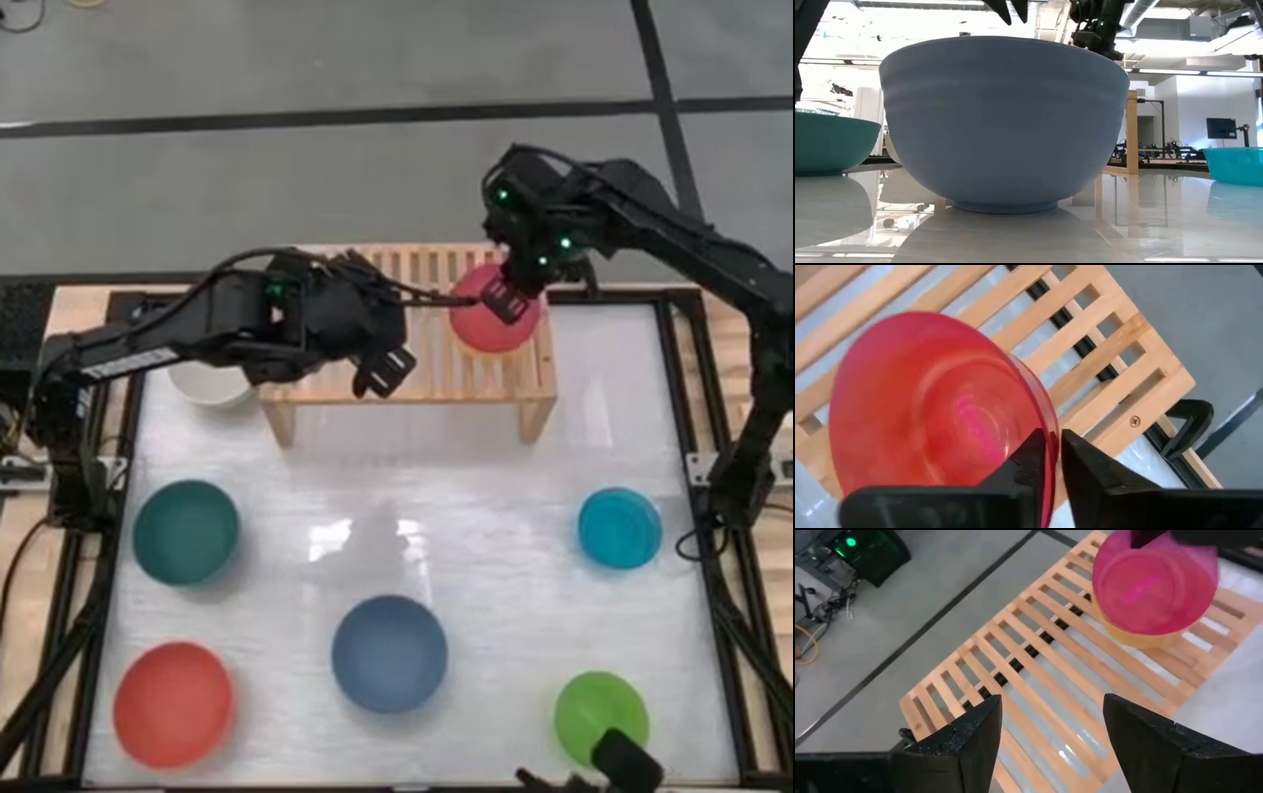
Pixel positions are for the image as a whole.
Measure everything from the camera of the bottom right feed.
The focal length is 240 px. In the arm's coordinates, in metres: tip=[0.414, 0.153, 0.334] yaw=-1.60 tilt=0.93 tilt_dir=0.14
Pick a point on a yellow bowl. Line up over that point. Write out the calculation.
Yellow bowl: pixel (1139, 640)
Going straight down, the gripper lands at: (1075, 763)
Gap right in the picture ≈ 0.081 m
Gap up in the picture ≈ 0.113 m
Picture right, in the arm's axes = (cos(yaw), sin(yaw)) = (cos(-1.60), sin(-1.60)) = (-0.029, -1.000)
Picture up, in the arm's axes = (-sin(yaw), cos(yaw)) = (1.000, -0.029)
Move = gap right × picture right + gap up × picture up = 0.081 × (-0.029, -1.000) + 0.113 × (1.000, -0.029) = (0.111, -0.084) m
Goal = tip + move = (0.414, 0.153) + (0.111, -0.084) = (0.525, 0.069) m
Length of the move = √(0.111² + (-0.084)²) = 0.139 m
Lined up before the move (within 0.02 m)? 0.139 ≥ 0.02, so no
